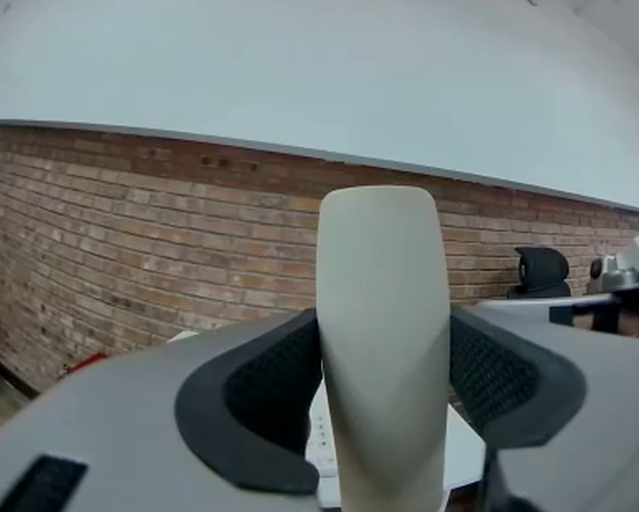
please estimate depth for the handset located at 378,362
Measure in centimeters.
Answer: I'd estimate 11 cm.
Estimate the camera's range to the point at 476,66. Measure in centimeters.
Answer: 70 cm from the camera.
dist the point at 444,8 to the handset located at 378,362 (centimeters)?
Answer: About 141 cm, straight-line.
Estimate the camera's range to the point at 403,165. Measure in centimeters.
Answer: Somewhere near 77 cm.
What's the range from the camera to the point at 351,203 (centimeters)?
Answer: It's roughly 10 cm from the lens.
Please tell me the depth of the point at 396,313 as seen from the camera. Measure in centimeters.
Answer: Estimated at 10 cm.
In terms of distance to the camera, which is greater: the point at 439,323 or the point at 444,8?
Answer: The point at 444,8 is the more distant one.
